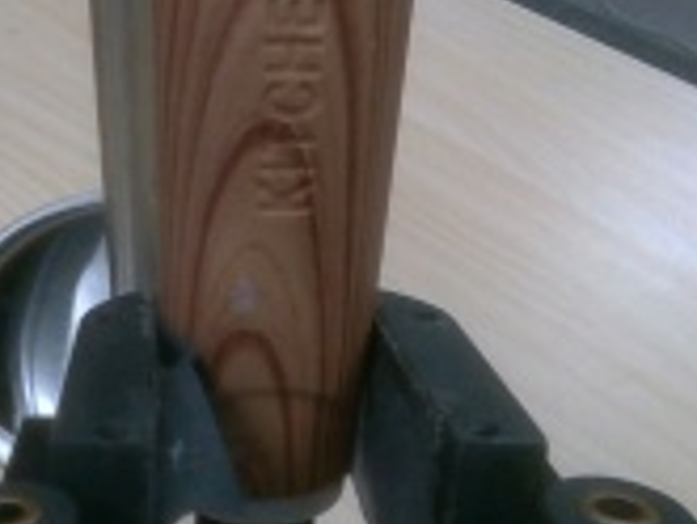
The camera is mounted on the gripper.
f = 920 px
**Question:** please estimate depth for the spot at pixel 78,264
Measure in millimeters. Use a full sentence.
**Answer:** The spot at pixel 78,264 has a depth from the camera of 349 millimeters.

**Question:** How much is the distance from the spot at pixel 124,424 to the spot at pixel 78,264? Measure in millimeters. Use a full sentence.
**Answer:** The spot at pixel 124,424 and the spot at pixel 78,264 are 288 millimeters apart.

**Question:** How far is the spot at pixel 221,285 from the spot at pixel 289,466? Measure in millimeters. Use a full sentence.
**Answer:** The segment joining the spot at pixel 221,285 and the spot at pixel 289,466 has a length of 20 millimeters.

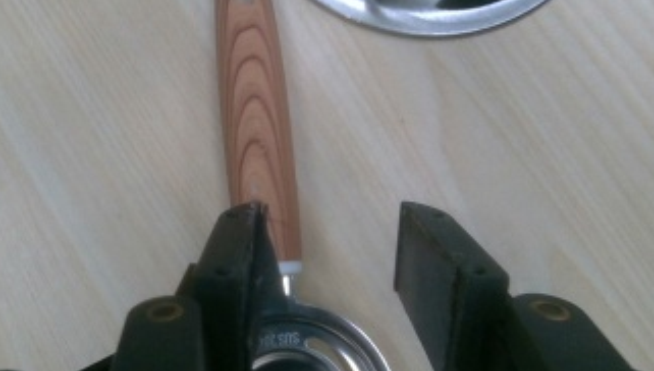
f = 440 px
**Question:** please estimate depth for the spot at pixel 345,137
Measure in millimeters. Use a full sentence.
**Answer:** The spot at pixel 345,137 has a depth from the camera of 168 millimeters.

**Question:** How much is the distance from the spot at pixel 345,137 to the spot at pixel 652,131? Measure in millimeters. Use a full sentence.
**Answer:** The spot at pixel 345,137 and the spot at pixel 652,131 are 117 millimeters apart.

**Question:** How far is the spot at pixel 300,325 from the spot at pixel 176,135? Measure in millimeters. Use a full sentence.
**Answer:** The segment joining the spot at pixel 300,325 and the spot at pixel 176,135 has a length of 82 millimeters.

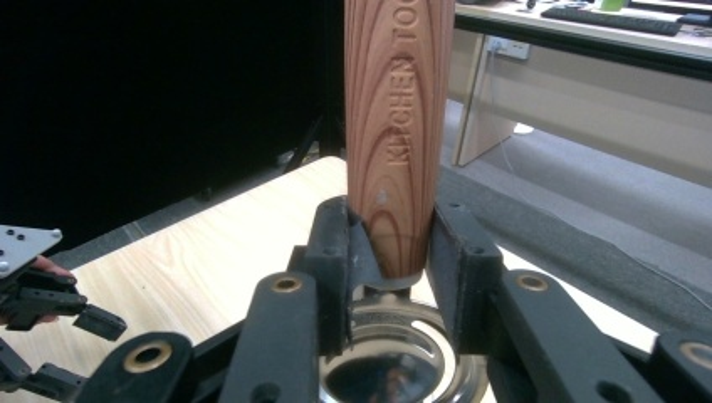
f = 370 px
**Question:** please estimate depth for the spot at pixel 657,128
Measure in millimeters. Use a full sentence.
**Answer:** The spot at pixel 657,128 has a depth from the camera of 1486 millimeters.

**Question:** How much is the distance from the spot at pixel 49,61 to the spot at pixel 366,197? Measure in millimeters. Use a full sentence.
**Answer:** The spot at pixel 49,61 and the spot at pixel 366,197 are 1029 millimeters apart.

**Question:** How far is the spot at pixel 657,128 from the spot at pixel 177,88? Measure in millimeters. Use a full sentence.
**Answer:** The segment joining the spot at pixel 657,128 and the spot at pixel 177,88 has a length of 1820 millimeters.

